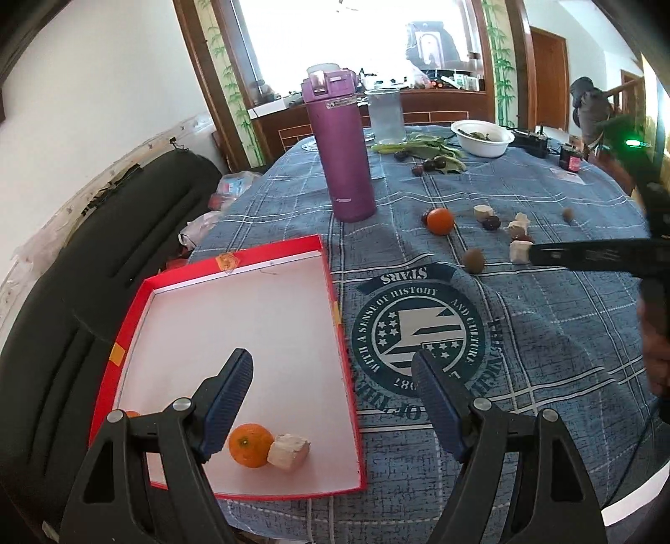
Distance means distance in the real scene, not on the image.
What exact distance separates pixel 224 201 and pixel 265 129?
53.3cm

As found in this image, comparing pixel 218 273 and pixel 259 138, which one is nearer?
pixel 218 273

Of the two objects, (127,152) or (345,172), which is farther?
(127,152)

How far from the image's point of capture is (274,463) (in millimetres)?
133

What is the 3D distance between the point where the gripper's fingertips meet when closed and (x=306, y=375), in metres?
0.08

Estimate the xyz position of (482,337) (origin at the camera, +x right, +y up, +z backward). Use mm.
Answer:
(129, -47, -193)

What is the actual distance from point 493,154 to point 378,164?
0.26 meters

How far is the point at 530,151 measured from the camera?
434 millimetres

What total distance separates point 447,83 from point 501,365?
1.32m

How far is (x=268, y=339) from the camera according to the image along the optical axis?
9.10 inches

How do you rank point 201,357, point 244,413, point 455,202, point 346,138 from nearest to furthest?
point 244,413 < point 201,357 < point 346,138 < point 455,202

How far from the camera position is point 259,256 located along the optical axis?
30.6 centimetres

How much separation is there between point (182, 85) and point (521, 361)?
1.97 m

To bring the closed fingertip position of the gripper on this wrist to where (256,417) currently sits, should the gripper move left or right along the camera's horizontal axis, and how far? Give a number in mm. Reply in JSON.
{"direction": "left", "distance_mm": 59}

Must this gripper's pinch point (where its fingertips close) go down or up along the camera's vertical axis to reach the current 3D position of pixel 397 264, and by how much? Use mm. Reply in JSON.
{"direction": "up", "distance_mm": 56}

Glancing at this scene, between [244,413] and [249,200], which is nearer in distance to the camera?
[244,413]

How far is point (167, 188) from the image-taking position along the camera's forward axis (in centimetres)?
93.8

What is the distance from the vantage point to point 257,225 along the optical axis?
0.40m

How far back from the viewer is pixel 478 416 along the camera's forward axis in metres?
0.06

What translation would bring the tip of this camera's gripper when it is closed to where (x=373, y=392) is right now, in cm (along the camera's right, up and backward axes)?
(3.2, -4.9, -5.4)

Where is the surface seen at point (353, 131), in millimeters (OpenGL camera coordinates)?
(25, 180, -269)

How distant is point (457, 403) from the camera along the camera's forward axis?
0.07 meters

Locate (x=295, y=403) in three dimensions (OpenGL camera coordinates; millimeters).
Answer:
(-28, -92, -182)

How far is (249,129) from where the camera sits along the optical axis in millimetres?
1320

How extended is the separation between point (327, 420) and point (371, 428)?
3.2 centimetres

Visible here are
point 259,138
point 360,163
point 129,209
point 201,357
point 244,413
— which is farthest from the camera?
point 259,138

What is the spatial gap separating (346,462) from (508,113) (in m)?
1.60
